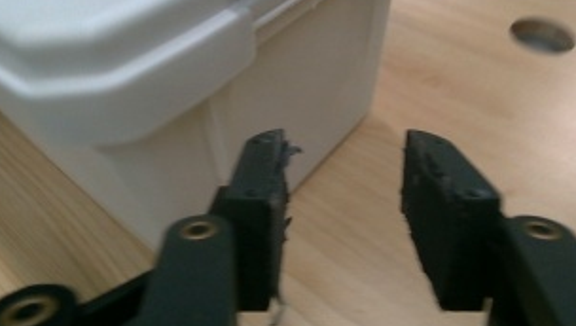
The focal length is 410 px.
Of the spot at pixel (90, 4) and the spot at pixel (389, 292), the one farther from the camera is the spot at pixel (389, 292).
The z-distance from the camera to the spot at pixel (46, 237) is two hundred twenty-six millimetres.
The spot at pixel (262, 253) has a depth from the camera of seventy-five millimetres.
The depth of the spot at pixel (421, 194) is eighty-six millimetres.
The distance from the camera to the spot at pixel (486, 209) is seventy millimetres.
